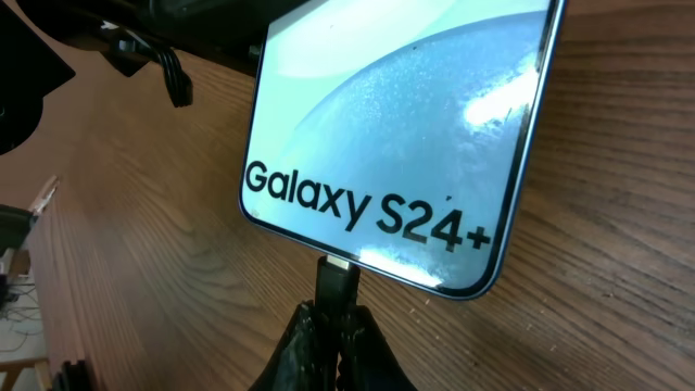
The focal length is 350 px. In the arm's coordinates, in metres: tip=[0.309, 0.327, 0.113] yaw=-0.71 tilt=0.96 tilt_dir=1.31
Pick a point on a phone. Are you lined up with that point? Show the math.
Phone: pixel (402, 80)
Where the gripper would land if lowered vertically: (343, 323)
Gap right in the picture ≈ 0.031 m
Gap up in the picture ≈ 0.049 m
Picture right, in the arm's axes = (cos(yaw), sin(yaw)) = (cos(-0.71), sin(-0.71)) = (0.758, -0.652)
Picture up, in the arm's axes = (-sin(yaw), cos(yaw)) = (0.652, 0.758)
Move = gap right × picture right + gap up × picture up = 0.031 × (0.758, -0.652) + 0.049 × (0.652, 0.758) = (0.055, 0.017) m
Target = tip + move = (0.309, 0.327) + (0.055, 0.017) = (0.364, 0.344) m
Distance to move = √(0.055² + 0.017²) = 0.058 m
Lined up (within 0.02 m)? 0.058 ≥ 0.02, so no
